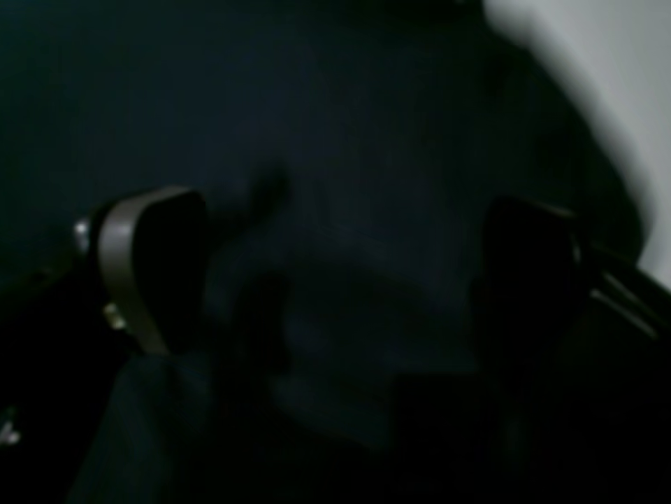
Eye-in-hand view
Question: Does the point at (437, 164) appear closer to the camera than the point at (415, 343) in this picture? Format: JSON
Answer: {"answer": false}

Question: What's the depth of the point at (334, 226) in this frame, in meters? Format: JSON
Answer: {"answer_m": 0.222}

Question: Which of the two, the point at (362, 255) or the point at (493, 70), is further from the camera? Format: JSON
Answer: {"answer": "point at (493, 70)"}

Question: Compute the depth of the point at (399, 253) in camera coordinates. Answer in meters. Format: JSON
Answer: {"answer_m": 0.215}

